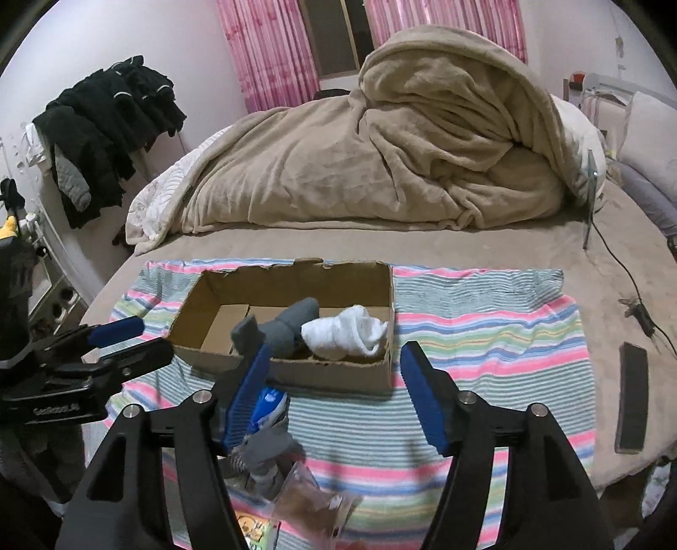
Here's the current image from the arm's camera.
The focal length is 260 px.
(1) Along the camera's optical axis, how much farther is the beige blanket at (402, 148) than the rolled white sock at (351, 330), in centimetres? No need to be exact.
Solution: about 21 cm
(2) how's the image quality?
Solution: Indoor light, slightly soft, dark corners
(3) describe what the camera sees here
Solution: A black gripper with blue pads faces a bed where a striped cloth holds a cardboard box and some small items, with a bunched-up blanket behind and dark clothes hanging on the left.
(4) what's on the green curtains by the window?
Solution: The curtains are pink, not green, and they have a pattern on them.
(5) Need to know if the open cardboard box at (330, 372) is further from the camera than the striped cloth at (487, 334).
Solution: no
